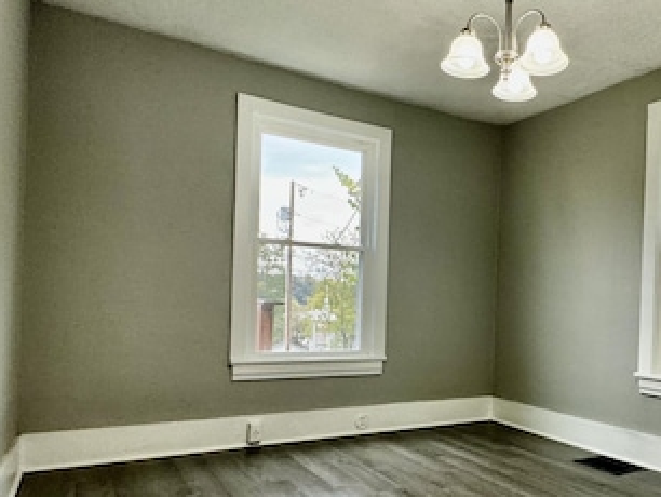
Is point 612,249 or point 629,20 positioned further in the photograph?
point 612,249

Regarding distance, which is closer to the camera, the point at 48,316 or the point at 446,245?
the point at 48,316

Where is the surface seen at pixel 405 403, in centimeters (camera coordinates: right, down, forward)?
(64, 129, 443)

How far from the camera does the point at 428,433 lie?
424 cm

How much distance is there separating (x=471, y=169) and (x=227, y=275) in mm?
2258

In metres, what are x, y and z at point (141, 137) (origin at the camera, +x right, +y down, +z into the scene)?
(-1.09, -0.66, 3.97)

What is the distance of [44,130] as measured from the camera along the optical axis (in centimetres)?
378

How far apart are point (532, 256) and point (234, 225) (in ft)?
7.69

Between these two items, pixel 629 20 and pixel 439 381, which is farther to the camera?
pixel 439 381

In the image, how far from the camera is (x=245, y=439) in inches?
156

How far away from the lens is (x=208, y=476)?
334cm

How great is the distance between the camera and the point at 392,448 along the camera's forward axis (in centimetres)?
382

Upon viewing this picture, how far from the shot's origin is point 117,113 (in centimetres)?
393

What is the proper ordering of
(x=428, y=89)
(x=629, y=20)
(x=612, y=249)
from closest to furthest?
(x=629, y=20) < (x=612, y=249) < (x=428, y=89)

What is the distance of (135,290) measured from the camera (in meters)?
3.87

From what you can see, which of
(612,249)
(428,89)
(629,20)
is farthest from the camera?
(428,89)

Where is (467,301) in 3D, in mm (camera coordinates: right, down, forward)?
(1242, 476, 4731)

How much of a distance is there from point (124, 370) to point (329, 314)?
1387mm

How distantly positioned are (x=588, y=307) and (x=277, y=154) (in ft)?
8.38

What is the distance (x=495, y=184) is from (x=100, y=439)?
11.7 ft

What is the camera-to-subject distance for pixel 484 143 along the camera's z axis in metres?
4.90

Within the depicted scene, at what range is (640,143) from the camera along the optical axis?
3485 millimetres

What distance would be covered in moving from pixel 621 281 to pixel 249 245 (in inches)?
104
